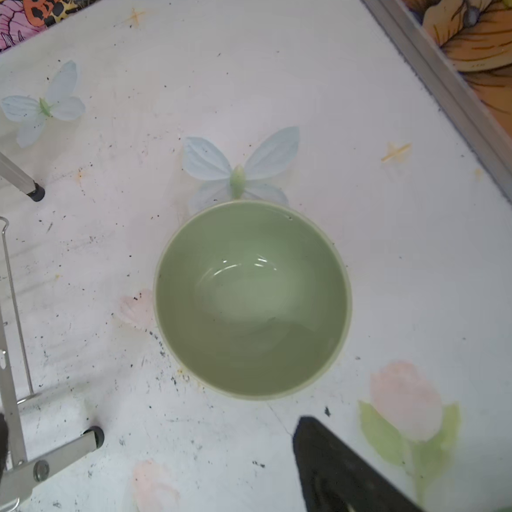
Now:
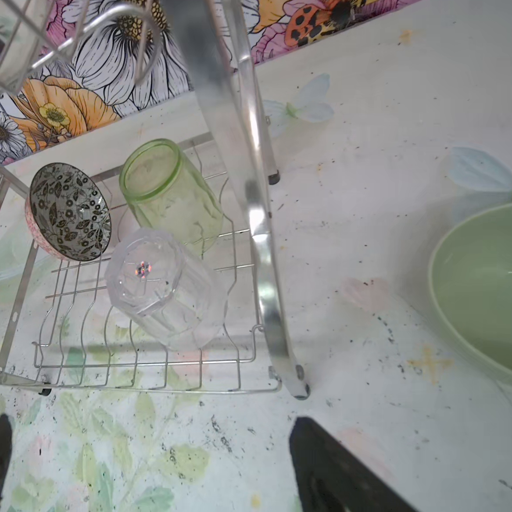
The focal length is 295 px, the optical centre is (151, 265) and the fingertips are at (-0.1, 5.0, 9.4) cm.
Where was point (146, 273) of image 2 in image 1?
out of view
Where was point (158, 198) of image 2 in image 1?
out of view
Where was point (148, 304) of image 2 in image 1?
out of view
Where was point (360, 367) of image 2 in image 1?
[142, 392]
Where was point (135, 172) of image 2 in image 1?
out of view
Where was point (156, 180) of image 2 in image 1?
out of view
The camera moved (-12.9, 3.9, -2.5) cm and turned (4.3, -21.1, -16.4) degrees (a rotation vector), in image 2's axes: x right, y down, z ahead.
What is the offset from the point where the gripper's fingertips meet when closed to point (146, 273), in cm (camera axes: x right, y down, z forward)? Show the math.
Match in image 1: out of view, so can't triangulate
Depth by eye ~ 22.0 cm
Right of the camera = (x - centre x) * depth / focal length = (146 - 151) * 22.0 / 295 = -0.4 cm
Down from the camera = (y - centre y) * depth / focal length = (273 - 265) * 22.0 / 295 = 0.6 cm
From the fingertips = (right, down, depth) - fingertips = (-0.4, 0.6, 22.0) - (-0.1, 5.0, 9.4) = (-0.3, -4.4, 12.6) cm
Is that point where the fingertips would close? no
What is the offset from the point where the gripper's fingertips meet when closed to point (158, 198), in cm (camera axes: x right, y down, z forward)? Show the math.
Match in image 1: out of view, so can't triangulate
Depth by eye ~ 25.0 cm
Right of the camera ~ 0.6 cm
Down from the camera ~ -5.3 cm
From the fingertips = (right, down, depth) - fingertips = (0.6, -5.3, 25.0) - (-0.1, 5.0, 9.4) = (0.7, -10.3, 15.6) cm
Is that point where the fingertips would close? no
